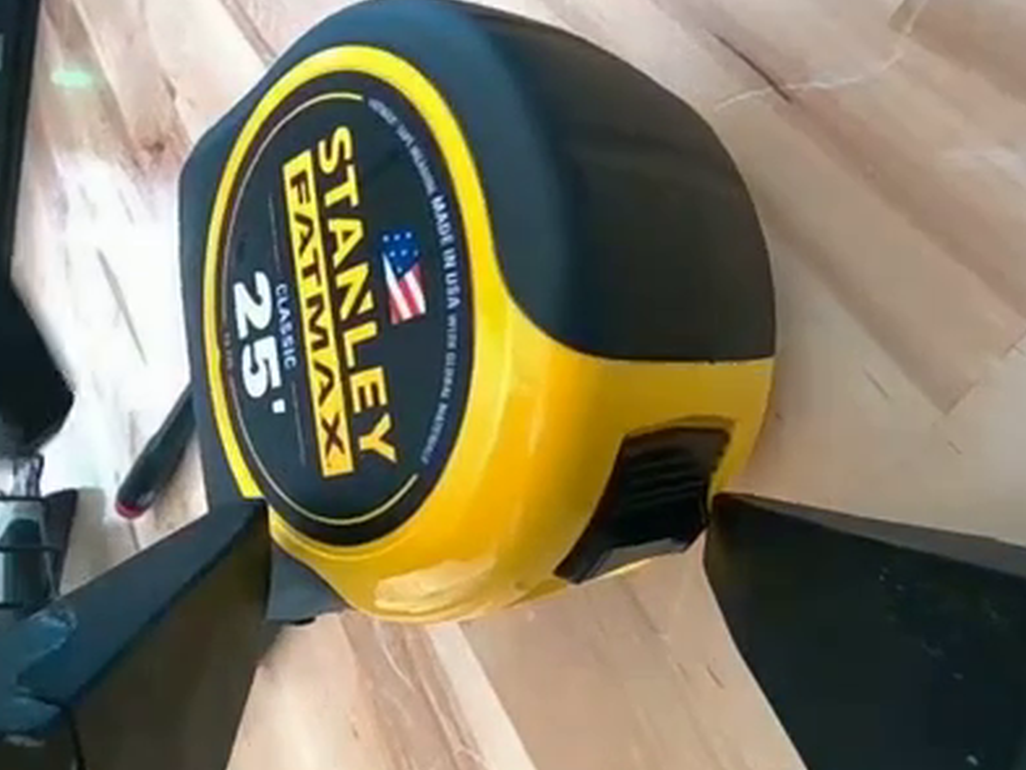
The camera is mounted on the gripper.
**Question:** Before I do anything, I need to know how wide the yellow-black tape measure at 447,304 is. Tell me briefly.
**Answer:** Best guess: 3.3 inches.

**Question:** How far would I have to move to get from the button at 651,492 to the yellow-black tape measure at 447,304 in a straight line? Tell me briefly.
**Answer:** ~1.2 inches

